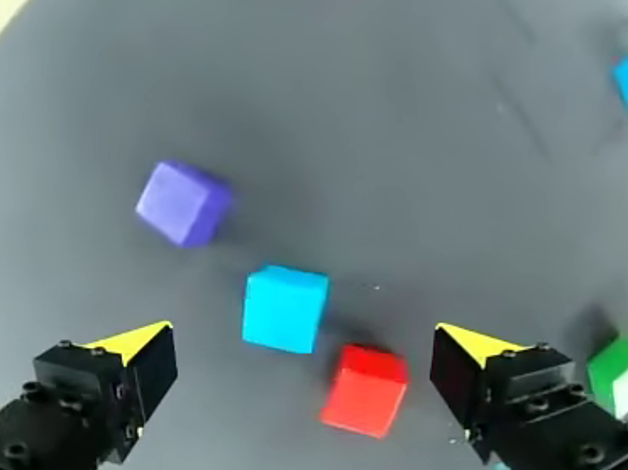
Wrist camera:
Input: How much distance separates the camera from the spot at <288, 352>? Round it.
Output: It's roughly 17 cm from the lens.
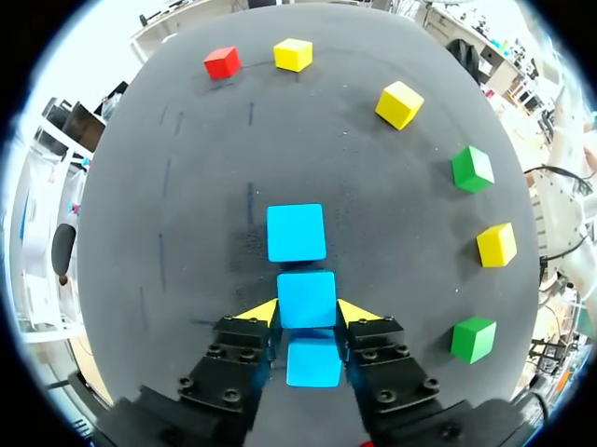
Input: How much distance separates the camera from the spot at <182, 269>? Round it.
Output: It's roughly 13 cm from the lens.
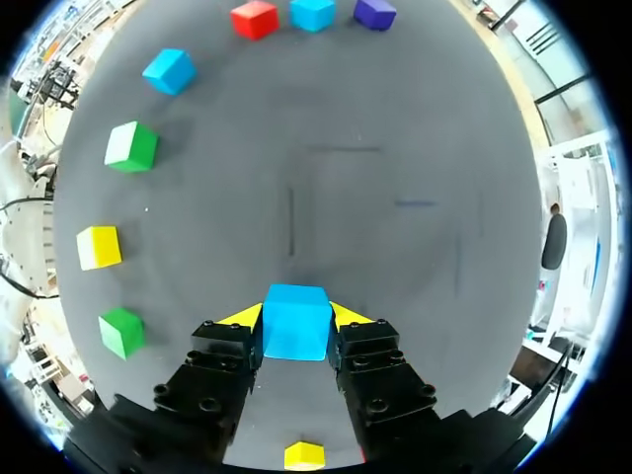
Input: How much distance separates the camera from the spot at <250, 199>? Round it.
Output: It's roughly 13 cm from the lens.
